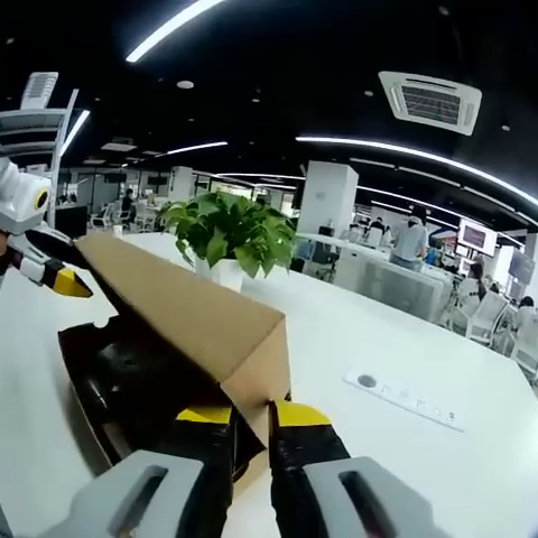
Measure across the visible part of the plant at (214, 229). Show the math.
Physical span ≈ 35.8 cm
Edge pixels: (162, 219), (292, 246)
Span in pixels = √((292 − 162)² + (246 − 219)²) = 133 px
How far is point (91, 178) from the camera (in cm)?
485.9
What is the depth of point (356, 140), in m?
3.198
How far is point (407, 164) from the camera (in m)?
3.763
